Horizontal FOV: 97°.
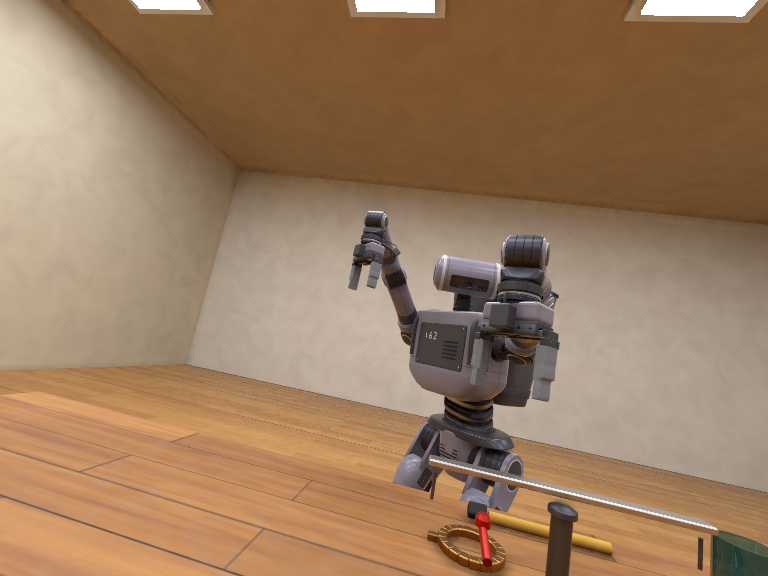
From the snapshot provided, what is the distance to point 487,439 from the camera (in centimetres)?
112.4

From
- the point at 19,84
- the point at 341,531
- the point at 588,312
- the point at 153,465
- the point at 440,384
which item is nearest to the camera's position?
the point at 341,531

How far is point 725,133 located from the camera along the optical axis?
3.906 m

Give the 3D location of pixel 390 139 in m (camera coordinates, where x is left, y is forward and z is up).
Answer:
(-0.099, 5.205, 2.261)

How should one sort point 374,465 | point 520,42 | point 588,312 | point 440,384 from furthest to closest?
point 588,312 > point 520,42 > point 374,465 > point 440,384

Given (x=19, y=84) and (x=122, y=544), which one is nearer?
(x=122, y=544)

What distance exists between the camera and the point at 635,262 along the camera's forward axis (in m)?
5.769

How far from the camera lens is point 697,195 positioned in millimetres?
5158

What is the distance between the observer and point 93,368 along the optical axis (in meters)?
4.725

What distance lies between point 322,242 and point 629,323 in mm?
5529

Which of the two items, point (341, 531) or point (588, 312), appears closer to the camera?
point (341, 531)

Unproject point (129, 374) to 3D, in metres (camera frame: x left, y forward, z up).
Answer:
(3.554, 4.774, -1.208)

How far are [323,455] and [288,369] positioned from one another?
11.432ft

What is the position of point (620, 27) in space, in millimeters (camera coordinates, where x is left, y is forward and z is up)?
(-2061, 2980, 2270)

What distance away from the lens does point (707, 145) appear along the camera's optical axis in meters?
4.136

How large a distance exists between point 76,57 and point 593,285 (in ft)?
25.758

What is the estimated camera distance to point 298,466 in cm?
75.3

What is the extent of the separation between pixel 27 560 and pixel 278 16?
4.435 meters

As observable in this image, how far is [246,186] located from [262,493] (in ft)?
24.639

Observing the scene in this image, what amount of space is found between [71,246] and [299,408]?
352.8 cm

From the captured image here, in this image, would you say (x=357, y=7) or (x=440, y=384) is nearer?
(x=440, y=384)

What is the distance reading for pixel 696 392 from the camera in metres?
5.277

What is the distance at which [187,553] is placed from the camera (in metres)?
0.420
